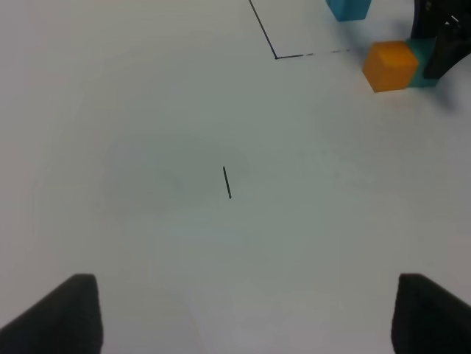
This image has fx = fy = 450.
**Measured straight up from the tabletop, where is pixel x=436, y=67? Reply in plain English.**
Pixel x=436, y=67 is 4.7 cm above the tabletop.

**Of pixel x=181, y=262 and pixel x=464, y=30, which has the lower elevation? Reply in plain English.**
The one that's lower is pixel x=181, y=262.

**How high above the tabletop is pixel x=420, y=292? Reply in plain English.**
Measured up from the tabletop, pixel x=420, y=292 is at 26.1 cm.

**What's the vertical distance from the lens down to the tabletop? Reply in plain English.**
The lens's height over the tabletop is 35.9 cm.

